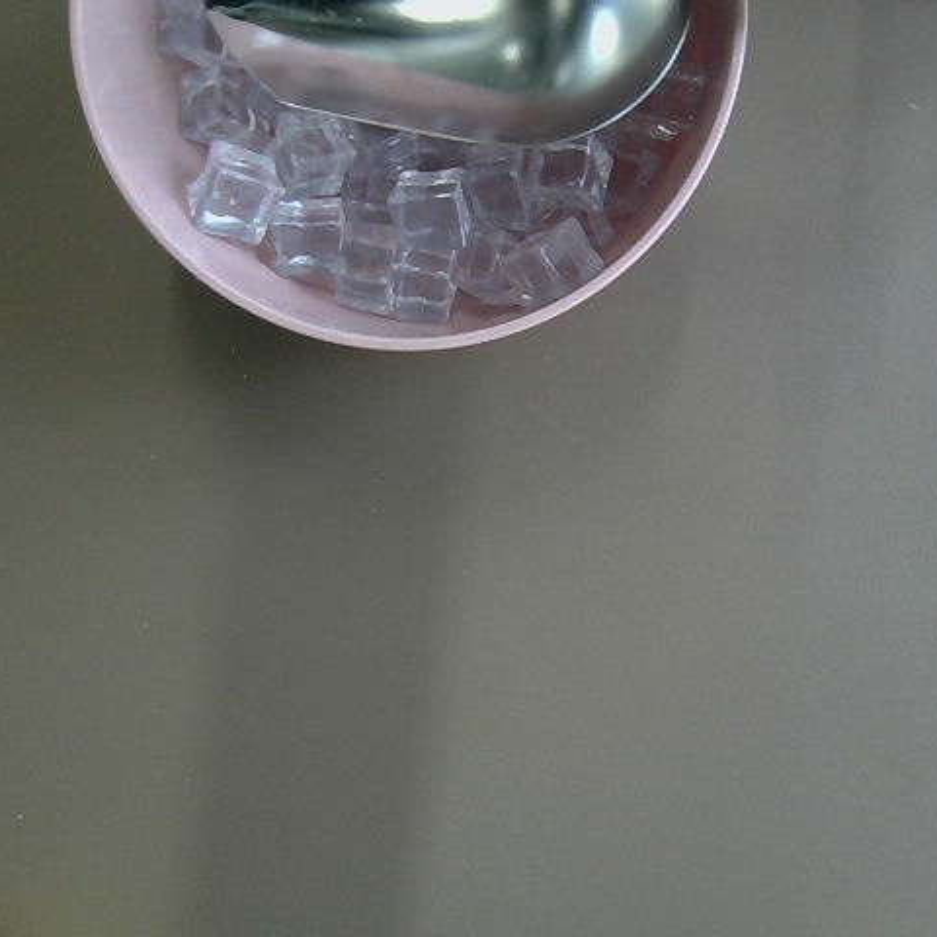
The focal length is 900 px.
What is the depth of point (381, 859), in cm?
36.6
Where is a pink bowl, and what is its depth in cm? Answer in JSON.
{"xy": [129, 96], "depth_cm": 28.4}
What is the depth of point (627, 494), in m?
0.362
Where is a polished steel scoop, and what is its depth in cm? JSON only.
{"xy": [467, 69], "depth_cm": 26.1}
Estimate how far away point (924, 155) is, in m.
0.358
